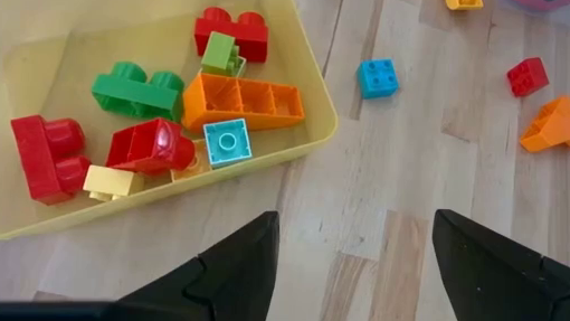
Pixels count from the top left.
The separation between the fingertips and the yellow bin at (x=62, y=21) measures 0.351 m.
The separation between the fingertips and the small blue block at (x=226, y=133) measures 0.207 m.
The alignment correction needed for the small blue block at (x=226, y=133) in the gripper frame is 0.092 m left and 0.023 m down.
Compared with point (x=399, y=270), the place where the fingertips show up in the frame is higher.
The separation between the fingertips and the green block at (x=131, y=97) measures 0.256 m.
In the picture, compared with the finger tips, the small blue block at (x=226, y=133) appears higher.
